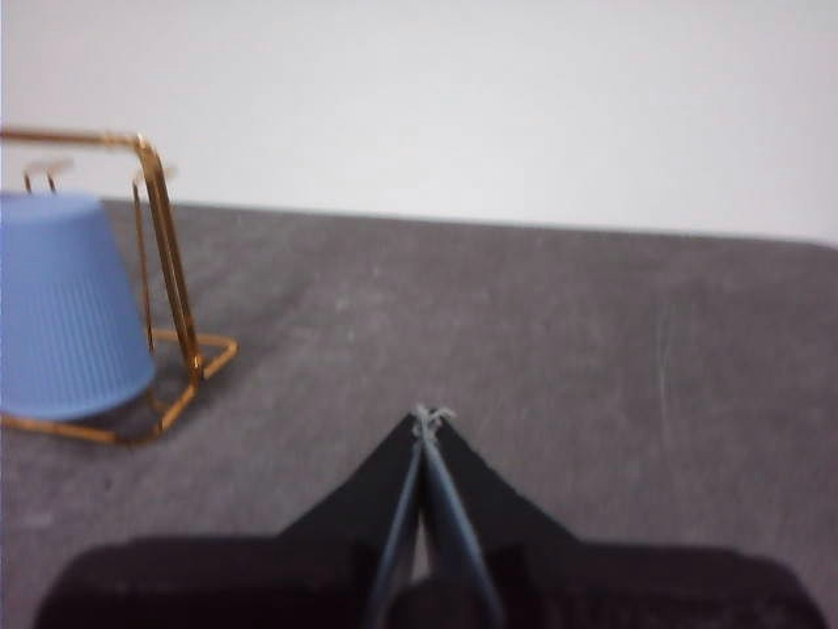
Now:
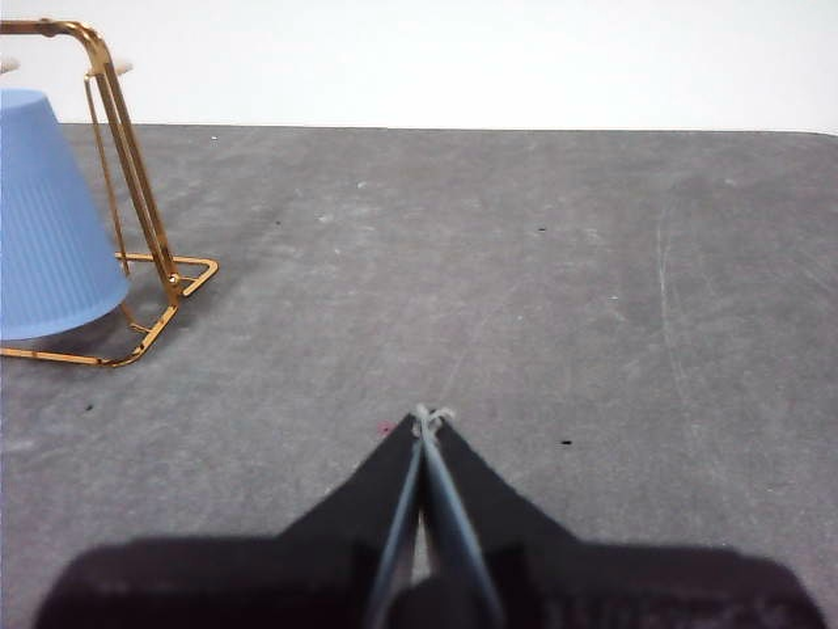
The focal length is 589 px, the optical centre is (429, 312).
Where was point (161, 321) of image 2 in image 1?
[181, 401]
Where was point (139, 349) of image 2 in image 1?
[158, 428]
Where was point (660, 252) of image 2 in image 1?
[660, 353]
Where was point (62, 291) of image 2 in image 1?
[96, 373]
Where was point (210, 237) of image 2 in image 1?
[231, 318]
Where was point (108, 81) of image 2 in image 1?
[156, 186]
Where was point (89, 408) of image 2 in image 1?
[108, 485]
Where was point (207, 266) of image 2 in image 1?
[227, 347]
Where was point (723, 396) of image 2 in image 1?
[720, 503]
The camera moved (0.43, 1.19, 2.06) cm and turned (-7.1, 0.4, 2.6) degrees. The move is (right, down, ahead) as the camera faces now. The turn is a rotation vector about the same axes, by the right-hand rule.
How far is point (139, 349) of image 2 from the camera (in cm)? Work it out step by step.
Match in image 1: (158, 428)
Lens distortion: small
Corrected for the turn = (158, 428) rotated by (7.1, -0.4, -2.6) degrees = (162, 366)
Parallax in x = 162 − 139 = 23 px
Pixels from centre = 162 − 429 = -267 px
Depth = (focal length × move right − pixels from centre × move ahead) / parallax = (589 × 0.43 − (-267) × 2.06) / 23 = (253.27 − (-550.02)) / 23 = 803.29 / 23 = 34.9 cm
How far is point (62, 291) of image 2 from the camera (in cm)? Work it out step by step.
Match in image 1: (96, 373)
Lens distortion: small
Corrected for the turn = (96, 373) rotated by (7.1, -0.4, -2.6) degrees = (94, 315)
Parallax in x = 94 − 62 = 32 px
Pixels from centre = 94 − 429 = -335 px
Depth = (focal length × move right − pixels from centre × move ahead) / parallax = (589 × 0.43 − (-335) × 2.06) / 32 = (253.27 − (-690.1)) / 32 = 943.37 / 32 = 29.5 cm
